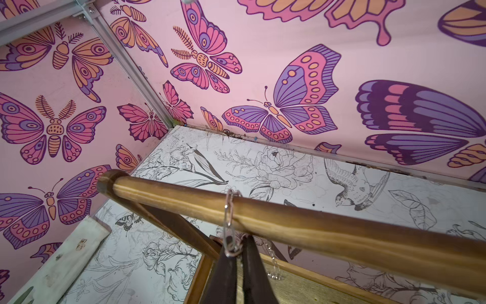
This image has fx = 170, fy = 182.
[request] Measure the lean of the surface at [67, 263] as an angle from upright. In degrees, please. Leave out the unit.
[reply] 84
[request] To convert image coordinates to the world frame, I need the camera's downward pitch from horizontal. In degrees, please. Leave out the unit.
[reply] 46
